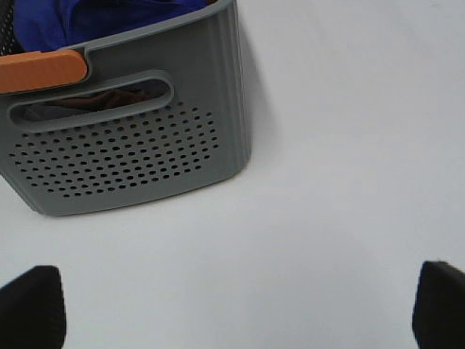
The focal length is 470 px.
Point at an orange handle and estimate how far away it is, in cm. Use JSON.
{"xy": [36, 69], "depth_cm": 30.5}
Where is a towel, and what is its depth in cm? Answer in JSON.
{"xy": [107, 1], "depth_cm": 48.7}
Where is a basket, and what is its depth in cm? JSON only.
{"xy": [180, 140], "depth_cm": 39.9}
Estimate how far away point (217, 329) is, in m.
0.37
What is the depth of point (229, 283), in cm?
39.7
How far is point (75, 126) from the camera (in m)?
0.35
